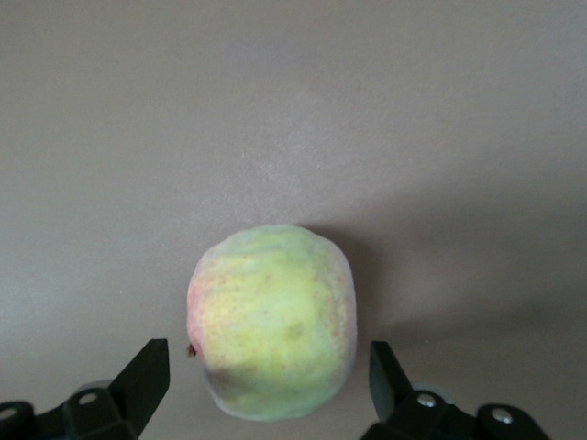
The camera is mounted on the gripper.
Q: Fingertips to the fruit: how far?
A: 54mm.
